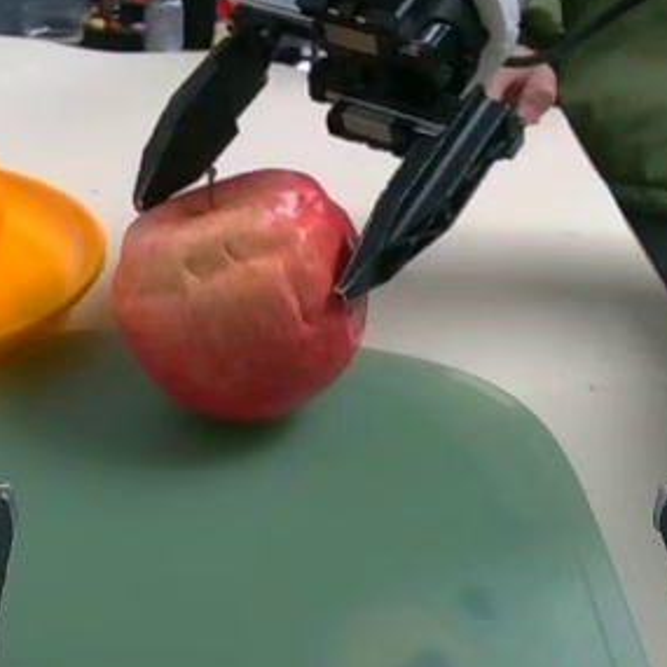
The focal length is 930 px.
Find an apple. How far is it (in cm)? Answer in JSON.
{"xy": [230, 310], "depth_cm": 25.9}
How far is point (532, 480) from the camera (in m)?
0.29
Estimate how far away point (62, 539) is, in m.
0.26
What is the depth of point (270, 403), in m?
0.28
